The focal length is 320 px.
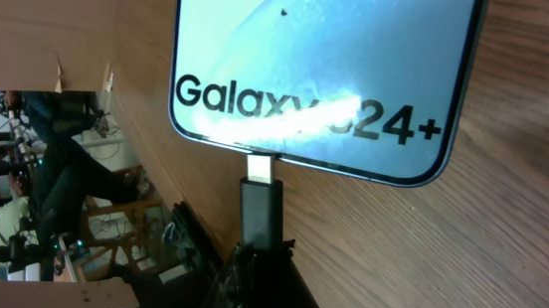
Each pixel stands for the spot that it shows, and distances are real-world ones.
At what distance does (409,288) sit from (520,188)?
0.420ft

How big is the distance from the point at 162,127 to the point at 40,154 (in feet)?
5.770

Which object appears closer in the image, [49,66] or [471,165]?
[471,165]

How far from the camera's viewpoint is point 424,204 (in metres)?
0.271

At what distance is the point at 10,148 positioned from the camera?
1896 mm

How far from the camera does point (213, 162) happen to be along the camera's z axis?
1.619 feet

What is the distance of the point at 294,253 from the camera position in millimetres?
391

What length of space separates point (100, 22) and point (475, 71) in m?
0.717

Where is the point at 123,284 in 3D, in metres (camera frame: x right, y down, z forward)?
(-0.176, 0.152, 0.374)

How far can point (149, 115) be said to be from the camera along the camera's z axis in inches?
25.37

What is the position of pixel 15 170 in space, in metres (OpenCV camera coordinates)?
(-1.498, 0.095, 1.821)

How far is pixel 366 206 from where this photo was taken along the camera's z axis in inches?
12.26

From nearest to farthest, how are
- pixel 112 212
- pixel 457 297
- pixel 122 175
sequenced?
pixel 457 297, pixel 112 212, pixel 122 175

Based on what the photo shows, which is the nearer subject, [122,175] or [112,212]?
[112,212]

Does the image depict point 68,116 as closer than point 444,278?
No

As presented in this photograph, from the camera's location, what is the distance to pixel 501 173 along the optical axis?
22.9cm

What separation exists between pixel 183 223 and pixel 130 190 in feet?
5.341

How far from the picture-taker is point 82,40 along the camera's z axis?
0.665m

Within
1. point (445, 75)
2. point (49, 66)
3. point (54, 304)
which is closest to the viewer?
point (445, 75)

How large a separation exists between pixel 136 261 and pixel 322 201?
2052mm

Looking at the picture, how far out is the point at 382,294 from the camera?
0.311m

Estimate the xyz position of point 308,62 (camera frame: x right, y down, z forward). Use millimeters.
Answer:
(8, -22, 77)

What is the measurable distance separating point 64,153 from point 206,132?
1.876 meters
